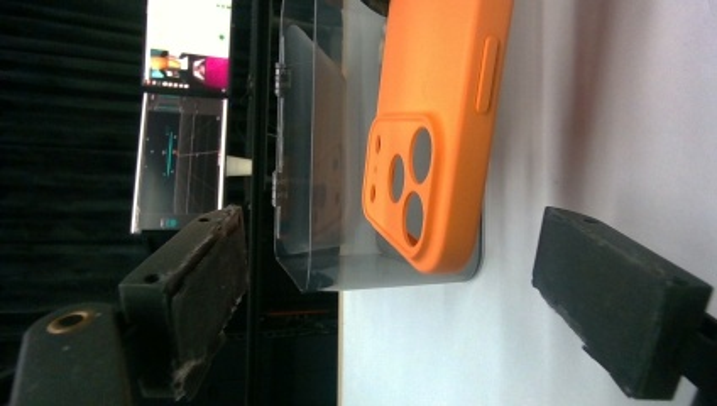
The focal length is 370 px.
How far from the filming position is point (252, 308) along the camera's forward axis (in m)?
1.01

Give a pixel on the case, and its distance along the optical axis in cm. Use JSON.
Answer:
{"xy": [435, 127], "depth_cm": 9.7}

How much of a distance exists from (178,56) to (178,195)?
58.7 cm

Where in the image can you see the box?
(311, 170)

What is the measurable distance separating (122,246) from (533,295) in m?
1.97

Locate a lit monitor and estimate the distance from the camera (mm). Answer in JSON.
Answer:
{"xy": [181, 110], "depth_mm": 1519}

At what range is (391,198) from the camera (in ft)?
0.42

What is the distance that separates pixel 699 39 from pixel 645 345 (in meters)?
0.10

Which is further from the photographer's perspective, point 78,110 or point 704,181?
point 78,110

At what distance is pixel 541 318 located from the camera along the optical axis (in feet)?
0.54

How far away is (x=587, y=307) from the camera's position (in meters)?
0.08

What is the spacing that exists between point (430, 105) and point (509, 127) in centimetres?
10.0

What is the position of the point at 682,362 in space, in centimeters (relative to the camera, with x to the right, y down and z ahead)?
(5.5, 2.7, 6.1)

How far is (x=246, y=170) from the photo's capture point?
1282mm

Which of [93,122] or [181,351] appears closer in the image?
[181,351]

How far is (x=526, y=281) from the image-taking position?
17.4cm

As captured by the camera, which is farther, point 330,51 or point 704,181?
point 330,51

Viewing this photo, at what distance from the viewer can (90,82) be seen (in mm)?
1752

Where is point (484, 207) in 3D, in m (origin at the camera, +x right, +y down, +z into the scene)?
(0.072, 0.003, 0.205)

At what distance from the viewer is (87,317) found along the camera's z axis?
0.201ft
